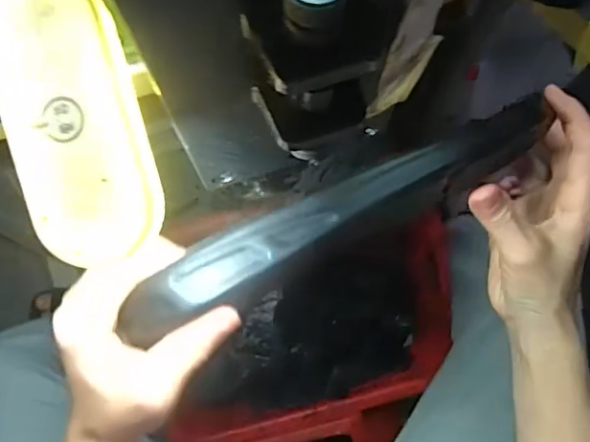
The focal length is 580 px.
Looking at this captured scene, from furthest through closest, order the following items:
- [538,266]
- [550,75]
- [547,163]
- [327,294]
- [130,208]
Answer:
[550,75], [327,294], [547,163], [538,266], [130,208]

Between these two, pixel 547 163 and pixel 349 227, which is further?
pixel 349 227

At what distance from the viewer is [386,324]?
3.402 feet

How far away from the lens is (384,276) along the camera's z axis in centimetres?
103.4

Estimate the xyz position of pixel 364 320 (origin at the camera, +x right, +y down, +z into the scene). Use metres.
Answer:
(0.122, 0.177, 1.021)

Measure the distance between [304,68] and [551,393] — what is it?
316mm

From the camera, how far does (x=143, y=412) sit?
0.916ft

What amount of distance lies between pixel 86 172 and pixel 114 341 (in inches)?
5.98

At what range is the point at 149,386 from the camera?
0.286m

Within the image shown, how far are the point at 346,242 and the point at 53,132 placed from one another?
0.864m

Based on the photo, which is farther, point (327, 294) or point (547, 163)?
point (327, 294)

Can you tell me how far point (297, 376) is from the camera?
38.43 inches

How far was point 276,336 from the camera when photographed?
987 mm

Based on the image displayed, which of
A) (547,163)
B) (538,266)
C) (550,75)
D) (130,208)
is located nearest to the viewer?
(130,208)

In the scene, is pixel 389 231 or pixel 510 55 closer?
pixel 389 231

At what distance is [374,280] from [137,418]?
2.559 feet

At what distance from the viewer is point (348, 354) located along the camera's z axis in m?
0.998

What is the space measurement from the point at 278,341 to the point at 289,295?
0.080 m

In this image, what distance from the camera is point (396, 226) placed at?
103.0 cm

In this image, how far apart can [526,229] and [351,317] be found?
0.695 meters

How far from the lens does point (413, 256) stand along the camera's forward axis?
104.6cm

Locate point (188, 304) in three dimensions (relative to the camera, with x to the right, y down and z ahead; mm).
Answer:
(-51, 40, 276)

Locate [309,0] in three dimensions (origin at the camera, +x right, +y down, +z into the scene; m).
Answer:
(0.003, -0.042, 0.109)
